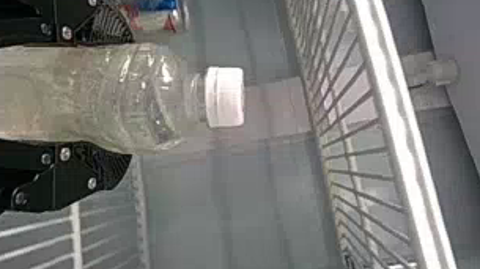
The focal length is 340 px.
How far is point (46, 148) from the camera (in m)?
0.123
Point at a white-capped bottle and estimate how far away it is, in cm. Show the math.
Location: (118, 96)
Opposite edges: (100, 47), (100, 145)
Apparent size = 145 - 47 = 98 px
Physical size ≈ 4.2 cm
Depth = focal length · physical size / apparent size = 340 · 4.2 / 98 = 14.6 cm
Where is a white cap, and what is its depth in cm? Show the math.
Location: (224, 79)
Opposite edges: (224, 68), (224, 126)
Apparent size = 126 - 68 = 58 px
Physical size ≈ 2.8 cm
Depth = focal length · physical size / apparent size = 340 · 2.8 / 58 = 16.4 cm
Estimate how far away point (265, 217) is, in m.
0.497
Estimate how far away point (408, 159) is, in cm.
16.2
